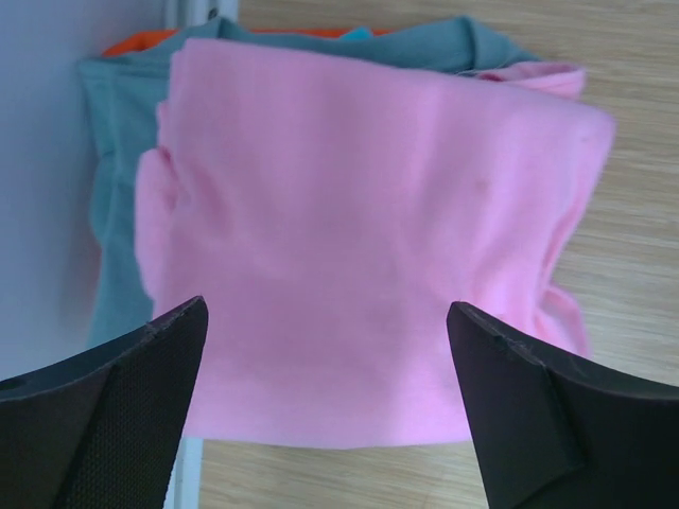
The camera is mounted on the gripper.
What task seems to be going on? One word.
Folding
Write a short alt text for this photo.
A gripper hovers over a folded pink cloth lying on top of a teal one.
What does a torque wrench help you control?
How tightly a bolt is turned
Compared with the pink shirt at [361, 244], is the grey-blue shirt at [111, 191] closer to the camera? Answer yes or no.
No
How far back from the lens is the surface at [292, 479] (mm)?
328 mm
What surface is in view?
A light wood-look surface
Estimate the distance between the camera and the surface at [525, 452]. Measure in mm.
91 mm
